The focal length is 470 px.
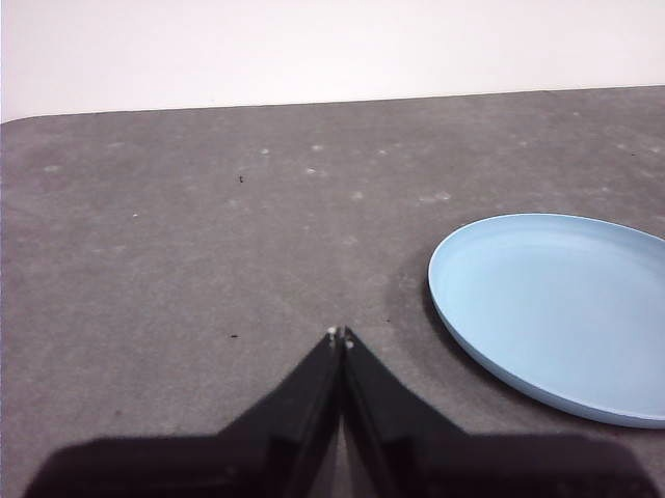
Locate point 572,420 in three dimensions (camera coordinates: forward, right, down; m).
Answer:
(0.247, 0.121, 0.089)

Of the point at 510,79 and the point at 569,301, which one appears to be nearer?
the point at 569,301

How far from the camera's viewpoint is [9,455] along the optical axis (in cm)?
22.8

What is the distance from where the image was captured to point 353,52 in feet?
2.364

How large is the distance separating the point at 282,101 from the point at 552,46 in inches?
17.77

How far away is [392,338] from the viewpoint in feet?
0.980

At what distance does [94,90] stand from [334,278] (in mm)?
539

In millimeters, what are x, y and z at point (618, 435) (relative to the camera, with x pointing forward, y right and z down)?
(239, 141, 94)

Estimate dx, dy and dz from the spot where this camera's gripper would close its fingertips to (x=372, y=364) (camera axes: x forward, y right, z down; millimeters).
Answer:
(-26, 7, -1)

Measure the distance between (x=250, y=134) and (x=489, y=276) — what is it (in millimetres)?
396

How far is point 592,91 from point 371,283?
68.3 cm

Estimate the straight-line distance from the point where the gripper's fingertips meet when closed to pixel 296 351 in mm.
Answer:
161

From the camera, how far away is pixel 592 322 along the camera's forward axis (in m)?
0.308

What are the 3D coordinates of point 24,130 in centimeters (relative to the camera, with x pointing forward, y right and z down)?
(62.7, -41.8, -15.9)

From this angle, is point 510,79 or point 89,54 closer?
point 89,54

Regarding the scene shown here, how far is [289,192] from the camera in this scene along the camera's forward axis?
0.477 metres

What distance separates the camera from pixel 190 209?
17.44 inches

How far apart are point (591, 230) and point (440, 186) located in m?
0.159

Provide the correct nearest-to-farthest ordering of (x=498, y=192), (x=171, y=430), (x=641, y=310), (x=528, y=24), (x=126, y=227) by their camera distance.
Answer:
1. (x=171, y=430)
2. (x=641, y=310)
3. (x=126, y=227)
4. (x=498, y=192)
5. (x=528, y=24)

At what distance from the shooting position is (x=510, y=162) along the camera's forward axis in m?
0.550

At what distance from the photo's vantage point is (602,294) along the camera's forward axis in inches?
13.05

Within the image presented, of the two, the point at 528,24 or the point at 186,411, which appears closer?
the point at 186,411

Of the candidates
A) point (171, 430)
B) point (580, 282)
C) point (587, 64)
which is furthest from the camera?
point (587, 64)

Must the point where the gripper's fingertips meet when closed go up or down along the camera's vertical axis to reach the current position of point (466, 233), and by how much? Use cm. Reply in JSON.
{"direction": "up", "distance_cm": 3.9}

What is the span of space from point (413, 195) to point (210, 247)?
206 mm

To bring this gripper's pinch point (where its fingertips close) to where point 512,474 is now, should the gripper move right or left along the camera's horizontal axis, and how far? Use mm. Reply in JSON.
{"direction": "right", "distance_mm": 19}

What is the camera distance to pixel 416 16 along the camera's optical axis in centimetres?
71.1
